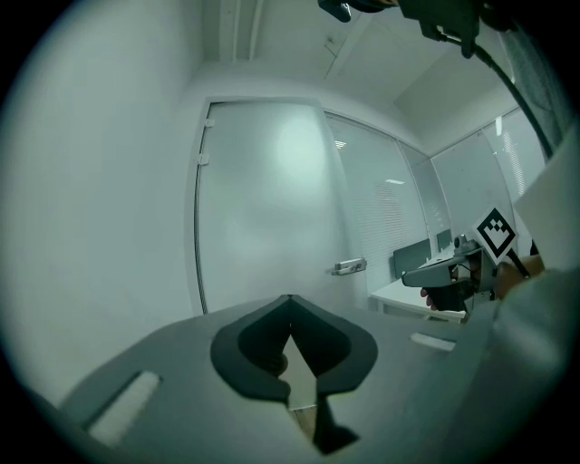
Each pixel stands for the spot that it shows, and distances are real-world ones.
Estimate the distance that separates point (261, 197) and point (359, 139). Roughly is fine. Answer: approx. 111 centimetres
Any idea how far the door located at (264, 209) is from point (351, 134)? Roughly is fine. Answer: approx. 109 centimetres
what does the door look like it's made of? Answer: It looks like frosted glass.
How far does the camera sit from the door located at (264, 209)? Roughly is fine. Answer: approx. 73 centimetres
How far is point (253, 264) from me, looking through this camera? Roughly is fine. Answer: approx. 66 centimetres
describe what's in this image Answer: A fisheye view past dark gripper jaws shows a closed door with a metal handle in a pale office-like room, with a white desk and another device carrying a black-and-white square marker on the right.
